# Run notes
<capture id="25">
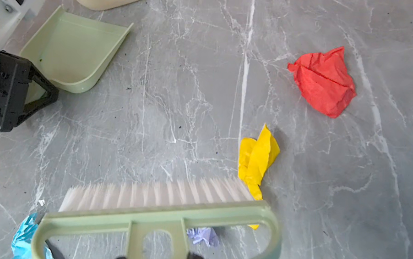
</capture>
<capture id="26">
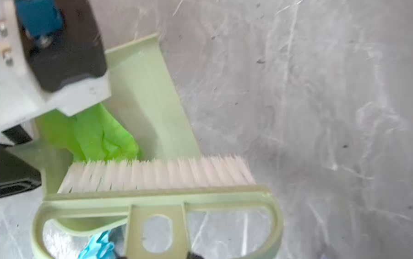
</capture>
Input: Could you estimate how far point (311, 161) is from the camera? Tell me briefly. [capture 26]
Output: I'd say 23.0 cm.
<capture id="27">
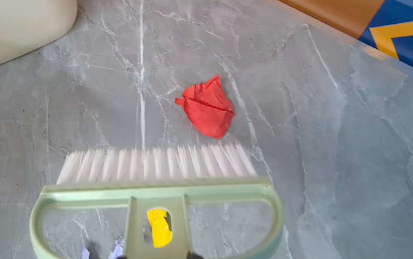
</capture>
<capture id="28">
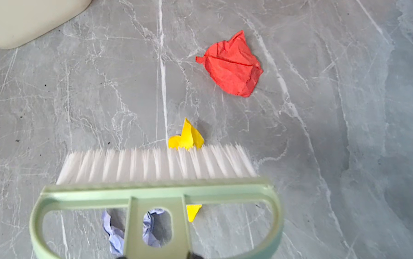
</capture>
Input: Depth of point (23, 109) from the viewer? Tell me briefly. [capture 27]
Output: 36.2 cm, roughly.
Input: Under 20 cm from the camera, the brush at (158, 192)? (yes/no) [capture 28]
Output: yes
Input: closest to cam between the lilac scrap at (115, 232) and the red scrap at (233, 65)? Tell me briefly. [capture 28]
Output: The lilac scrap.
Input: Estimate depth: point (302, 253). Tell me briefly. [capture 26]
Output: Around 21.6 cm.
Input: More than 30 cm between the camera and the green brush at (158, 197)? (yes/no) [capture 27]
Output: no
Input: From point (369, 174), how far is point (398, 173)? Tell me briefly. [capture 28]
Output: Straight line: 2.3 cm.
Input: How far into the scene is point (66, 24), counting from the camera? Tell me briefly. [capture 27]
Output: Close to 40.3 cm.
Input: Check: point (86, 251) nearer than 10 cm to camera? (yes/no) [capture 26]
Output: no
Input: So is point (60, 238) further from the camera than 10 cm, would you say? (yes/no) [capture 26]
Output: yes
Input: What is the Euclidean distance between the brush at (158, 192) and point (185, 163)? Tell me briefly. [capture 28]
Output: The distance is about 2.2 cm.
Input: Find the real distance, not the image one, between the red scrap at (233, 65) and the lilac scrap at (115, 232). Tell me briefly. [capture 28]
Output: It comes to 19.4 cm.
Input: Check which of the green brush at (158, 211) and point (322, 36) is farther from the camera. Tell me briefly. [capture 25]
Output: I think point (322, 36).
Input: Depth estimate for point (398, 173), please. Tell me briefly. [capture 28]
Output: That's 29.8 cm.
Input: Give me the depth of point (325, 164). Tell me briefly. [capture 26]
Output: Approximately 22.9 cm.
